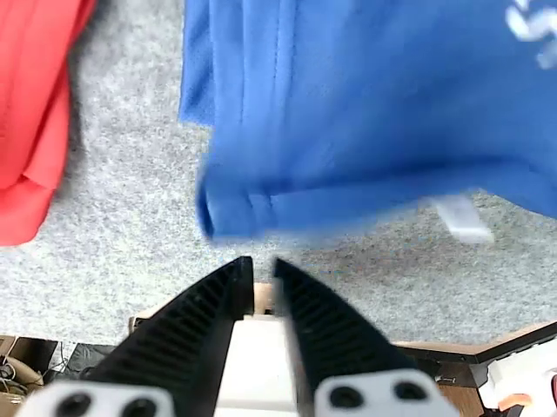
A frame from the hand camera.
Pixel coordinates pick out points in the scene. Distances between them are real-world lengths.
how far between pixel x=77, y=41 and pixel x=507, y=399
Just about 345 mm.
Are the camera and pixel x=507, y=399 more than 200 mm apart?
yes
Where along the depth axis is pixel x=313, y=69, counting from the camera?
Around 143 mm.
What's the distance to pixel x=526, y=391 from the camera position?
The camera is 277 mm from pixel x=526, y=391.
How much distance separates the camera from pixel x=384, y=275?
222 mm or so.
